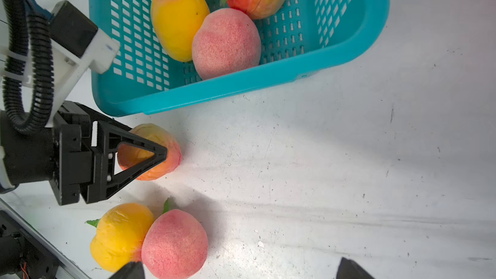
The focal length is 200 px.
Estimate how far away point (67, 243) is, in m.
0.35
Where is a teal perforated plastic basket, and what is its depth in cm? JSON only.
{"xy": [326, 26], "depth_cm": 21.2}
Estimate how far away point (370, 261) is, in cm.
21.8
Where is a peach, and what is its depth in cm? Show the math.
Pixel: (226, 40)
Edges: (192, 50), (257, 32)
Apparent size = √((257 - 192)² + (50 - 32)²) = 67 px
Physical size ≈ 7.2 cm
Depth = focal length × physical size / apparent size = 200 × 7.2 / 67 = 21.5 cm
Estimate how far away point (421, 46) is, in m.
0.22
